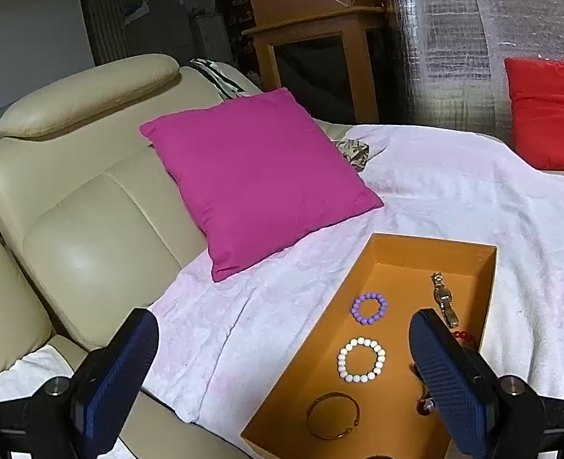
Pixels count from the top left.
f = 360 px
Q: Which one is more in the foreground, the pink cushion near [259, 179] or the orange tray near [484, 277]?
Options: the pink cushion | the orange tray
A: the orange tray
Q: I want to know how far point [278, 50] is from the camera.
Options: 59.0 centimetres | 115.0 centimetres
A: 115.0 centimetres
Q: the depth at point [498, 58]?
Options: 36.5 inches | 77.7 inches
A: 36.5 inches
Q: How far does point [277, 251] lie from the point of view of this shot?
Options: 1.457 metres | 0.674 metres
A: 0.674 metres
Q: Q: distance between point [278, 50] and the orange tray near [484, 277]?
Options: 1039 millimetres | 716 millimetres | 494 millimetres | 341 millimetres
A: 1039 millimetres
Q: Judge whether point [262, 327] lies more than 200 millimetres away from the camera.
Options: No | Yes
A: Yes
